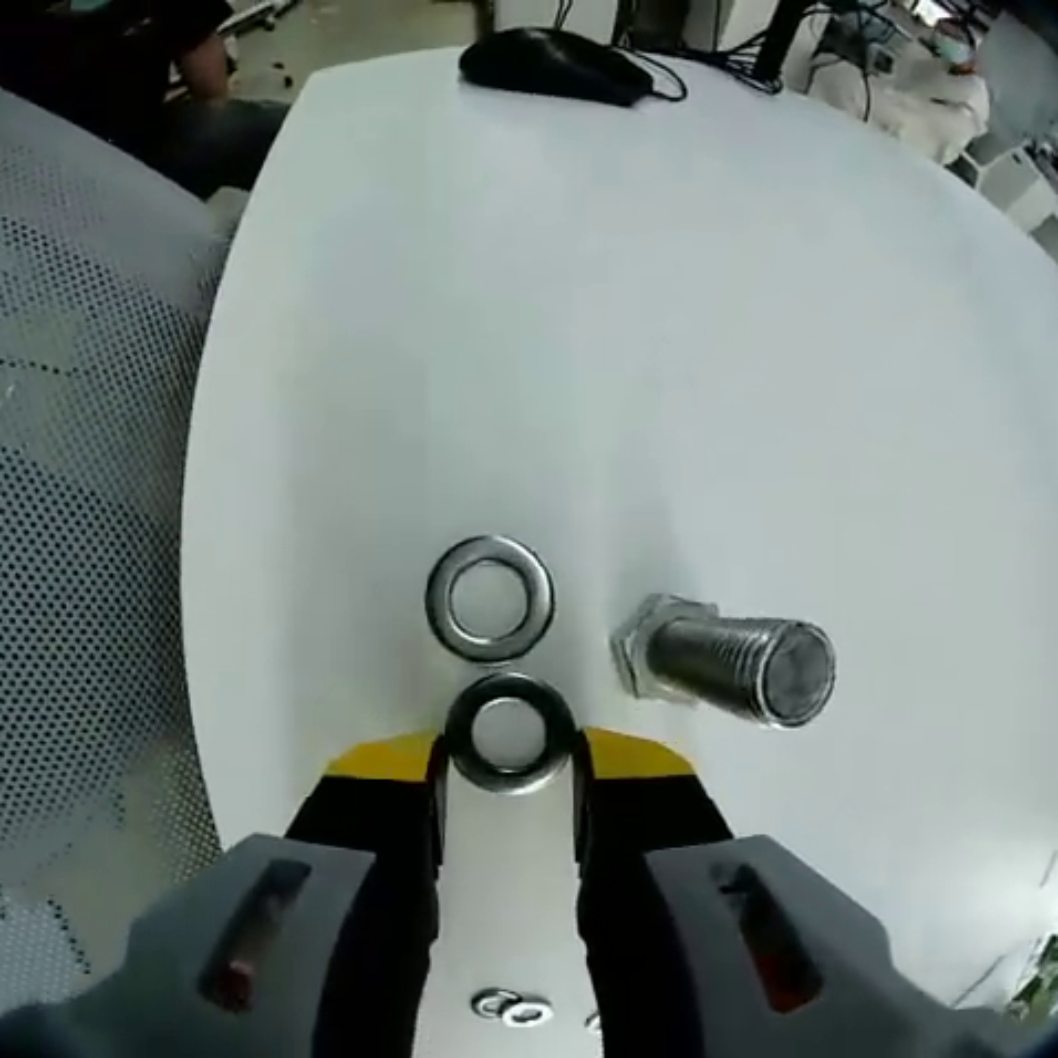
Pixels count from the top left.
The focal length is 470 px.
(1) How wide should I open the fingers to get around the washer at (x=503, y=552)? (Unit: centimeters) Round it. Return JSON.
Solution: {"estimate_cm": 4}
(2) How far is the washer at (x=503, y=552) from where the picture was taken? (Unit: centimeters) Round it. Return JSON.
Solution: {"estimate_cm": 13}
